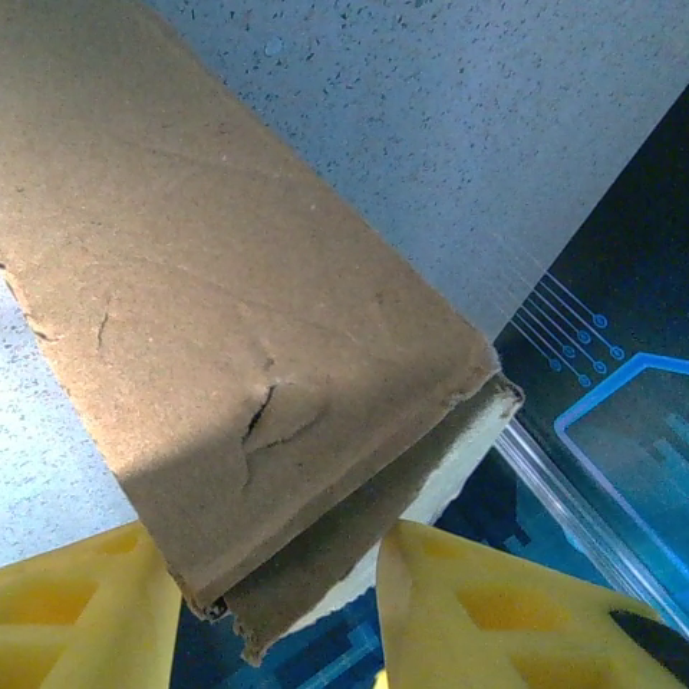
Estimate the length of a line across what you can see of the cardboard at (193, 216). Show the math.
Actual size ≈ 4.6 cm
Edges: (26, 315), (296, 157)
Size in the image = sqrt((296 - 26)^2 + (315 - 157)^2) = 313 px
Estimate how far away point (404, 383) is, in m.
0.069
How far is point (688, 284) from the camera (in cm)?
54.5
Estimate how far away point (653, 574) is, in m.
0.768
